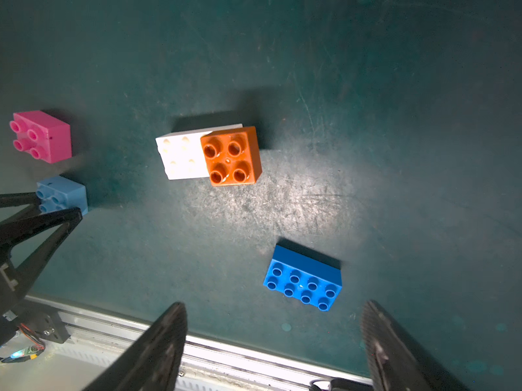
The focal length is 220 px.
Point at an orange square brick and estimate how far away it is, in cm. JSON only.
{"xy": [231, 155], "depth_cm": 13.7}
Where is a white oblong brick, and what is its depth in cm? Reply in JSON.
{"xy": [179, 157], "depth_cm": 16.9}
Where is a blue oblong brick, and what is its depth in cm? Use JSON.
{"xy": [303, 277], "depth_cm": 19.2}
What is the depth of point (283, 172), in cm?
18.0
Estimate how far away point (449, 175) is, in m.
0.154
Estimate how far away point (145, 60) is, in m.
0.169
